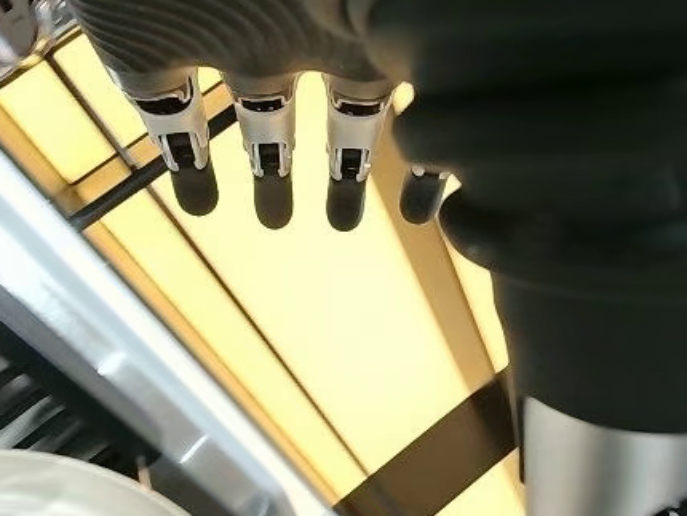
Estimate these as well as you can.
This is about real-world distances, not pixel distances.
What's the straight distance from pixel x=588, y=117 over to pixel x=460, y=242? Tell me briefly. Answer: Just about 0.023 m.
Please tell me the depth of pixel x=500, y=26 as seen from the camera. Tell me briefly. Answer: It's 0.055 m away.
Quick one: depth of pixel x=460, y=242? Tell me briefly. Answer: I'd estimate 0.073 m.
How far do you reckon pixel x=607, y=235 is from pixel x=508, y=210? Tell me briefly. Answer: approx 0.011 m
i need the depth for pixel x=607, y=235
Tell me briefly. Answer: It's roughly 0.060 m from the lens.
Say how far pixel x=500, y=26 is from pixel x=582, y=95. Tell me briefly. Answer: Straight line: 0.011 m.
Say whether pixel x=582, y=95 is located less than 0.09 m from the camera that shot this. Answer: yes
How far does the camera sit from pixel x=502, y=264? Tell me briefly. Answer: Around 0.069 m.
